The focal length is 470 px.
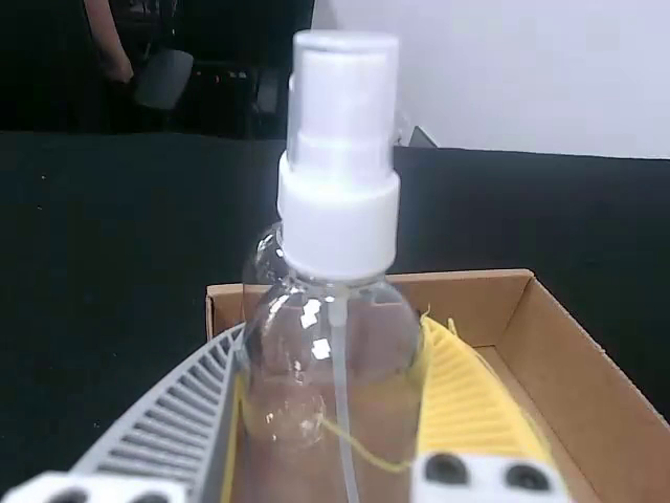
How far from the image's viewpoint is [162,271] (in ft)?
0.914

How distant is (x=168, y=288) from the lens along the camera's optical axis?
268 mm

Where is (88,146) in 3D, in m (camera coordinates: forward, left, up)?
(0.379, 0.186, 0.078)

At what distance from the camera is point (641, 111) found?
75.2 centimetres

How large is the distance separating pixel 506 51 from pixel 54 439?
43.38 inches

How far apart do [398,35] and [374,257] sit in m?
1.552

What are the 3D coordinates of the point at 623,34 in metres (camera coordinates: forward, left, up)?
(0.771, -0.488, 0.343)

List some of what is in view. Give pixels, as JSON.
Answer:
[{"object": "clear bottle", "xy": [334, 210]}]

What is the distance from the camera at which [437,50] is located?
1.285m

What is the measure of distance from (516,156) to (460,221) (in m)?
0.177

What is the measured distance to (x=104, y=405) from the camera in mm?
206

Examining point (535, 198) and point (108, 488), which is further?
point (535, 198)

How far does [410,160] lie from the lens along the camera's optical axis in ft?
1.512

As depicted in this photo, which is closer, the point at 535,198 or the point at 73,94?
the point at 535,198

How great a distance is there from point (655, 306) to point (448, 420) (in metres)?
0.320

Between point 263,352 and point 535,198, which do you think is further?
point 535,198

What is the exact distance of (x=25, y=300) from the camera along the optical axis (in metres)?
0.245

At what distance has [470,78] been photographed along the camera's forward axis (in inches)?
45.48
